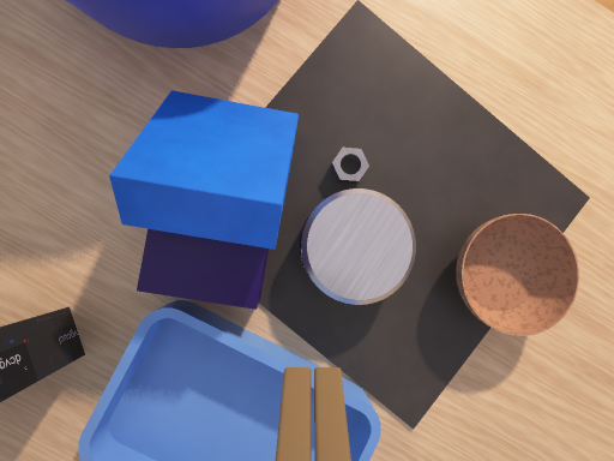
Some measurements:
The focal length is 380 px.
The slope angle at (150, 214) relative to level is 48°.
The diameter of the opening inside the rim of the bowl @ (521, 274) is 8.8 cm.
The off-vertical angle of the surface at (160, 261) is 90°.
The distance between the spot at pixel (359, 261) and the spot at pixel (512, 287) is 13.7 cm.
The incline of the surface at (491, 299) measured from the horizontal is 0°.
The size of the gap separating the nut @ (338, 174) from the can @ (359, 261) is 0.8 cm.
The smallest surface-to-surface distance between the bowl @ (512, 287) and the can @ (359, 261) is 3.5 cm.
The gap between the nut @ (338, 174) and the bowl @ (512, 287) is 9.3 cm.
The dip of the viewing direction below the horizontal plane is 86°.
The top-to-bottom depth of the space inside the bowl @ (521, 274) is 2.8 cm.
